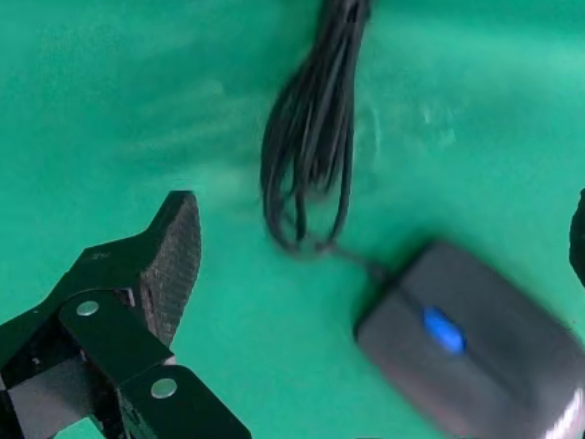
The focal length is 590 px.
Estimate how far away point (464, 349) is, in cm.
22.2
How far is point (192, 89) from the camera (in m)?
0.194
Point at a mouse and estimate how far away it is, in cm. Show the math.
Pixel: (476, 344)
Opposite edges: (432, 424), (535, 298)
Size in pixels = √((535 - 432)² + (424 - 298)²) = 163 px
Real size ≈ 6.5 cm
Depth = focal length × real size / size in pixels = 590 × 6.5 / 163 = 23.5 cm
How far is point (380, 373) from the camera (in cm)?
23.1
